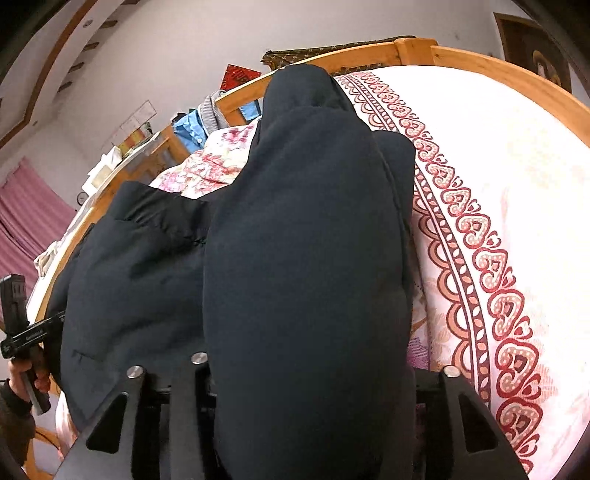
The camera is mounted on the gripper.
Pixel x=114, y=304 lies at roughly 103mm from the camera.
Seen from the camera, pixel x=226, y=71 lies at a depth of 1449mm.
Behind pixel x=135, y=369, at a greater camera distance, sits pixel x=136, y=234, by 63mm.
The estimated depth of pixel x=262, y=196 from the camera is 81mm.
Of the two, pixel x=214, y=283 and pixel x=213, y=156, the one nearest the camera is pixel x=214, y=283.
